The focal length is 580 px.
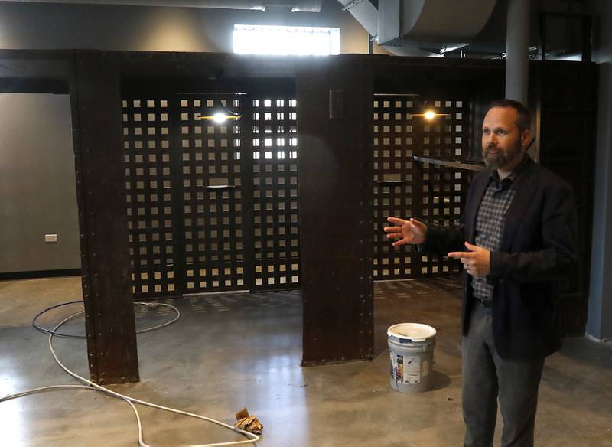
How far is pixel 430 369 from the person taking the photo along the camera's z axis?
134 inches

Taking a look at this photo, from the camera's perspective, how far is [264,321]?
478cm

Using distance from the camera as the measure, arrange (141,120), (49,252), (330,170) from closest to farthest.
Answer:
(330,170) → (141,120) → (49,252)

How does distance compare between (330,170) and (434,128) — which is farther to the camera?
(434,128)

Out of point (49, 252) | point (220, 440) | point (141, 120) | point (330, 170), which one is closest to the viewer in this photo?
point (220, 440)

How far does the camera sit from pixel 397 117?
5797mm

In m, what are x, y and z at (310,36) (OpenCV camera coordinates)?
(0.06, -2.24, 6.91)

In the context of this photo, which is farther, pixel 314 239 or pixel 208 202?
pixel 208 202

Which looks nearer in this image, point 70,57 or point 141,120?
point 70,57

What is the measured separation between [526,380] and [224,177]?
3924mm

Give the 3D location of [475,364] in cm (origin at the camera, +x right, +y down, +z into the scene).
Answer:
(63, 52, 215)

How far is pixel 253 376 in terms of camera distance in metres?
3.67

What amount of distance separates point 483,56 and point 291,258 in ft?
8.39

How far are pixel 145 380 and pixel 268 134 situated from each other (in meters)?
2.69

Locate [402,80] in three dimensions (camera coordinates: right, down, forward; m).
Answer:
(0.77, -1.15, 4.66)

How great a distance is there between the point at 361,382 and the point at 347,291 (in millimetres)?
580

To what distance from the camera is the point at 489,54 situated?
15.7ft

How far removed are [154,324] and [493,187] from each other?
3385 millimetres

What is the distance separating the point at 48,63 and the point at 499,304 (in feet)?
9.85

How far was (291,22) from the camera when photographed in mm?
6734

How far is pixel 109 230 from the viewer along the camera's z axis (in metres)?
3.40

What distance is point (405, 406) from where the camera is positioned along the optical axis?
319cm

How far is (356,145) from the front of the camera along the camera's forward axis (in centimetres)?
365
